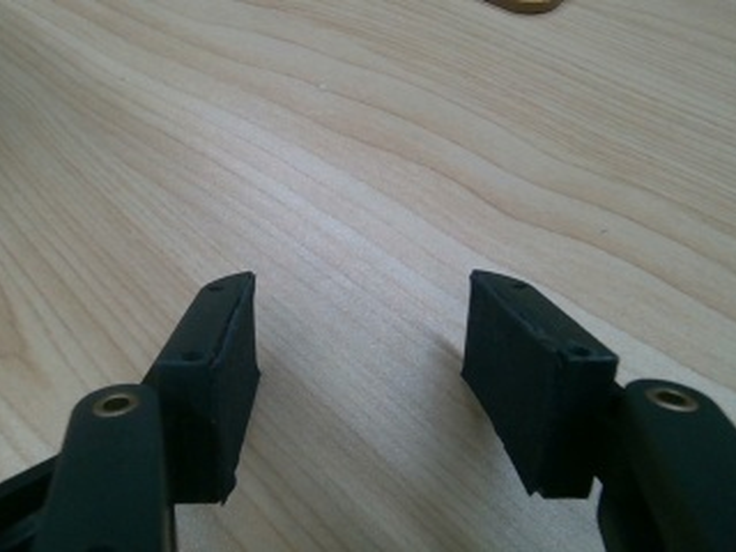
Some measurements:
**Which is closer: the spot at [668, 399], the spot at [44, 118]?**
the spot at [668, 399]

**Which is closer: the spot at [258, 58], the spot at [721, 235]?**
the spot at [721, 235]

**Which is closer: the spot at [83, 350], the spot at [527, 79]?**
the spot at [83, 350]

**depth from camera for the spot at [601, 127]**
0.163 m

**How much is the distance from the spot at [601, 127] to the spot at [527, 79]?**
0.029 m

